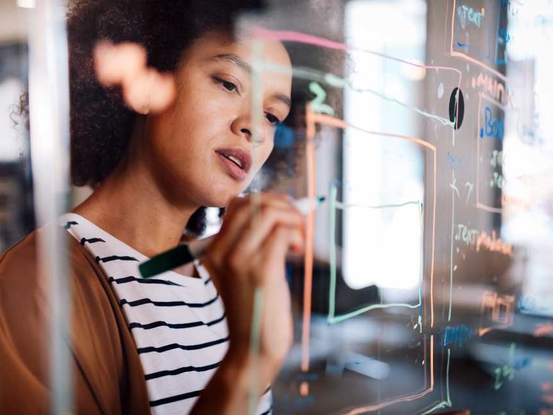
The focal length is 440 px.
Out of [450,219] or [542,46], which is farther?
[542,46]

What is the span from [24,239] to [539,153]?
111 cm

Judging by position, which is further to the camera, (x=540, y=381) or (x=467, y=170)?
(x=540, y=381)

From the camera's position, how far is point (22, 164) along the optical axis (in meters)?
0.36

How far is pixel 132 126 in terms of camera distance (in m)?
0.45

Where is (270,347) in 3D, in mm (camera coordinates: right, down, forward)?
(-8, 152, 478)

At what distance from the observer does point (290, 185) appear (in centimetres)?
52

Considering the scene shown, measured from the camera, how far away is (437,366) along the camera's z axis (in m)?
0.76

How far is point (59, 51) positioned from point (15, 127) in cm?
8

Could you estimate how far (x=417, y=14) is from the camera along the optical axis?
687 millimetres

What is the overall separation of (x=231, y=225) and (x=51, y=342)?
0.20 metres

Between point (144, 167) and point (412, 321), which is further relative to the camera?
point (412, 321)

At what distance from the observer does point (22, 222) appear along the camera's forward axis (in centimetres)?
36

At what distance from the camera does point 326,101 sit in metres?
0.55

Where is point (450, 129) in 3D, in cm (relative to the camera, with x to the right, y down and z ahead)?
(29, -13, 77)

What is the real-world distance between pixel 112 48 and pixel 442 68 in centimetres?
55

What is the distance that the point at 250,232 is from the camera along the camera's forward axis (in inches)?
18.2

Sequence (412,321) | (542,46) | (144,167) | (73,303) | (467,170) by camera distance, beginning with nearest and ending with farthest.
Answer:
(73,303)
(144,167)
(412,321)
(467,170)
(542,46)

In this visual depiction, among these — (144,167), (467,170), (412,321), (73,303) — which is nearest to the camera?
(73,303)

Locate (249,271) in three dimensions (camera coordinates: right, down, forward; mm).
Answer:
(-29, 67, 459)

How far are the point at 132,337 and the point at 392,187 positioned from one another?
15.9 inches

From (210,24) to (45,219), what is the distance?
0.85 ft

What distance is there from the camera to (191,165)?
46 cm
